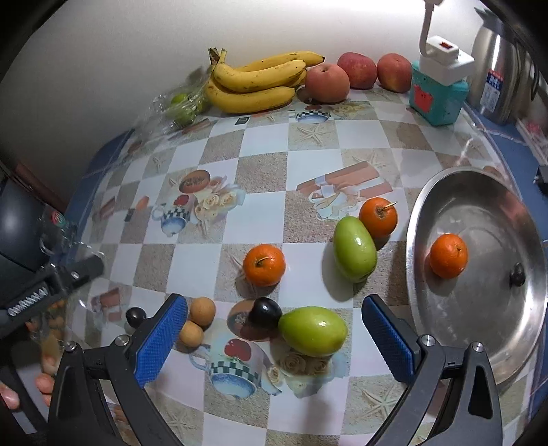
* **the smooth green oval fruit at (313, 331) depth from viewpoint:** 13.4 centimeters
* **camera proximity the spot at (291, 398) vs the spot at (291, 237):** the spot at (291, 398)
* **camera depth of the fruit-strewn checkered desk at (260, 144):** 26.6 centimeters
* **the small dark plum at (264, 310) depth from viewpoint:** 16.0 centimeters
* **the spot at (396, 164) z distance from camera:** 20.5 centimeters
